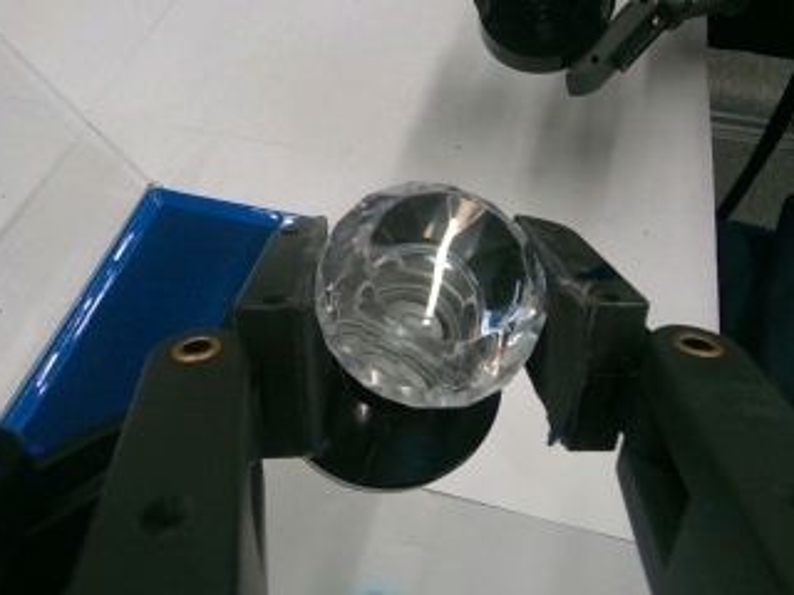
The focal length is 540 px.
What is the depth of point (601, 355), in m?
0.081
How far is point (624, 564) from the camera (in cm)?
18.6
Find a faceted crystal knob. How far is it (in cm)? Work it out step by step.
Location: (430, 283)
Edge pixels: (429, 184), (429, 405)
Size in the image = 405 − 184 = 221 px
Actual size ≈ 4.2 cm
Distance = focal length × actual size ÷ size in the image = 540 × 4.2 ÷ 221 = 10.3 cm
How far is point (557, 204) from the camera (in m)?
0.265
